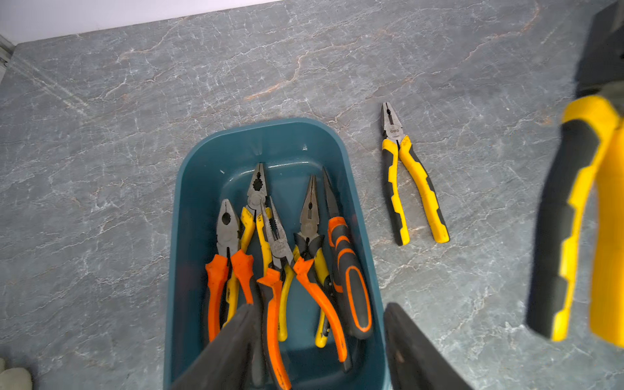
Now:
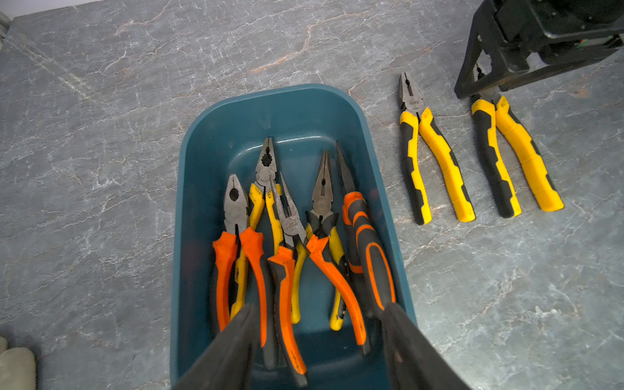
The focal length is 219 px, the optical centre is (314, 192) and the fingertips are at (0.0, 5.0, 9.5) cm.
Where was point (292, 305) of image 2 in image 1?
[279, 324]
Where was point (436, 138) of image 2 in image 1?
[414, 164]
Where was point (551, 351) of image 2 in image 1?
[519, 364]
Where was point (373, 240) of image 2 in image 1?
[352, 264]
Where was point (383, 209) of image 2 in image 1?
[361, 235]
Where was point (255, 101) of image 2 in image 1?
[247, 133]
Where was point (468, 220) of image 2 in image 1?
[443, 241]
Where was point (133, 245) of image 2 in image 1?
[129, 266]
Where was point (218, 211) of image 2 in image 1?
[211, 234]
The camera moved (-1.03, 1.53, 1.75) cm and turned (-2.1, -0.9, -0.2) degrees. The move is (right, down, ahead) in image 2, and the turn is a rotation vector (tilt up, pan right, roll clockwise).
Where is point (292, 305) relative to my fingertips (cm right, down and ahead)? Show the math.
In image 1: (279, 324)
Lens distortion: small
With the camera's turn undone = (279, 324) rotated by (2.1, 0.9, 0.2) degrees = (283, 313)
Disparity in x = 283 − 292 = -9 px, too small to triangulate
Depth ≈ 20.0 cm
Right of the camera ≈ -2.0 cm
Down from the camera ≈ 9.7 cm
From the fingertips = (right, down, depth) − fingertips = (-2.0, 9.7, 20.0) − (0.0, 5.0, 9.5) = (-2.0, 4.7, 10.5) cm
Is that point where the fingertips would close? no
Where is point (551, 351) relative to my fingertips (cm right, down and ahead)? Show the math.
In image 1: (519, 364)
Lens distortion: small
With the camera's turn undone = (519, 364) rotated by (2.1, 0.9, 0.2) degrees = (519, 354)
Disparity in x = 519 − 551 = -32 px
Pixels from centre = 519 − 314 = 205 px
Depth = (focal length × move right − pixels from centre × move ahead) / disparity = (219 × (-1.03) − 205 × 1.75) / (-32) = (-225.57 − 358.75) / (-32) = -584.32 / (-32) = 18.3 cm
Right of the camera ≈ 19.8 cm
Down from the camera ≈ 12.5 cm
From the fingertips = (right, down, depth) − fingertips = (19.8, 12.5, 18.3) − (0.0, 5.0, 9.5) = (19.8, 7.5, 8.8) cm
Is that point where the fingertips would close? no
